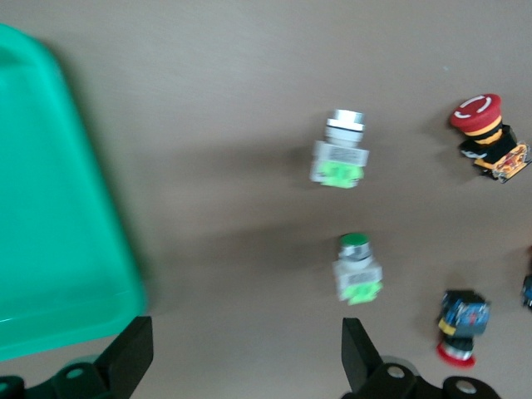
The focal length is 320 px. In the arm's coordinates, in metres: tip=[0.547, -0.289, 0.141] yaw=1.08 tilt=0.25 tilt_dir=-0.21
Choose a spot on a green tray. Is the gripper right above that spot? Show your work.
Green tray: at (71, 284)
Where the gripper would land: (246, 216)
Gap right in the picture ≈ -0.175 m
Gap up in the picture ≈ -0.064 m
Picture right, in the arm's axes = (cos(yaw), sin(yaw)) = (cos(1.08), sin(1.08)) = (0.471, 0.882)
Picture up, in the arm's axes = (-sin(yaw), cos(yaw)) = (-0.882, 0.471)
Move = gap right × picture right + gap up × picture up = -0.175 × (0.471, 0.882) + (-0.064) × (-0.882, 0.471) = (-0.026, -0.184) m
Goal = tip + move = (0.547, -0.289) + (-0.026, -0.184) = (0.521, -0.473) m
Length of the move = √((-0.026)² + (-0.184)²) = 0.186 m
Lined up (within 0.02 m)? 0.186 ≥ 0.02, so no
